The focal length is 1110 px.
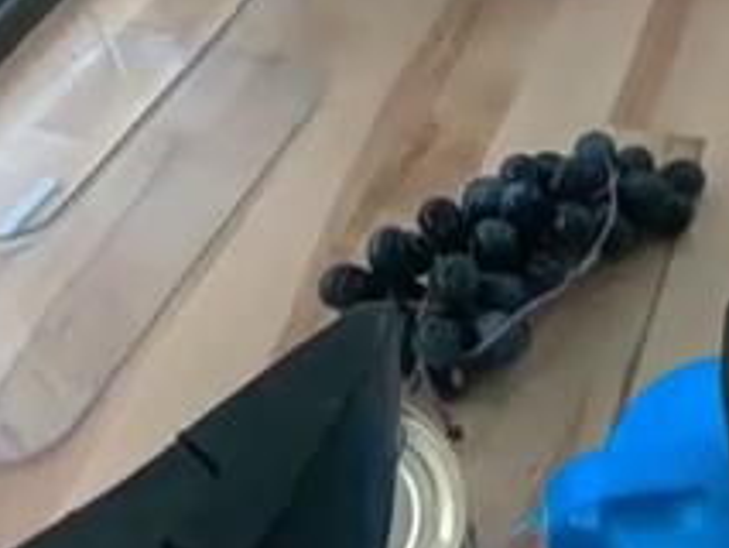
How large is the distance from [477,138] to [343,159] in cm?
5.9

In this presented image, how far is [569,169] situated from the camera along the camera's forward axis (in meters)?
0.40

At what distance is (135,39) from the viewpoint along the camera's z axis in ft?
1.89

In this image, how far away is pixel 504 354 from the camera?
0.38 m

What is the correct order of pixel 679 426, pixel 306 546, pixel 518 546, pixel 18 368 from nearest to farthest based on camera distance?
pixel 306 546 < pixel 679 426 < pixel 518 546 < pixel 18 368

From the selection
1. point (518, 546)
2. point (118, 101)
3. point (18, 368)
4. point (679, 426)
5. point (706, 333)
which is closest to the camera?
point (679, 426)

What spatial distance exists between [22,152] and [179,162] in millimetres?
81

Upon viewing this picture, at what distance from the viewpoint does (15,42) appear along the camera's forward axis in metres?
0.59

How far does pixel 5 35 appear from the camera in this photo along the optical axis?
1.916 feet

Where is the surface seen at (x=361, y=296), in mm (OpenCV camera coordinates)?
(0, 7, 391)

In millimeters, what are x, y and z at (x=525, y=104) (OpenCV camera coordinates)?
(72, -76, 485)

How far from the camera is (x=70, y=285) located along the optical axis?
1.537 feet

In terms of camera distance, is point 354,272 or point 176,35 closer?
point 354,272

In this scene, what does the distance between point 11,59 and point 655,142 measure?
0.33 m

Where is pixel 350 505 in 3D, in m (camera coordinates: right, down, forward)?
(-0.001, 0.017, 0.084)

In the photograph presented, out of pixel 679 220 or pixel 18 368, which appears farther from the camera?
pixel 18 368

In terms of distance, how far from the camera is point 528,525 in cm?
35.7

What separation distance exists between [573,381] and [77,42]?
0.33 m

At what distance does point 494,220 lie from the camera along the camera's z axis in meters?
0.39

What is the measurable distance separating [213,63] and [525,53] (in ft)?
0.50

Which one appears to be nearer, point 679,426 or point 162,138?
point 679,426

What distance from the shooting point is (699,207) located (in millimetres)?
425

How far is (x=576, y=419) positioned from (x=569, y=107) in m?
0.16
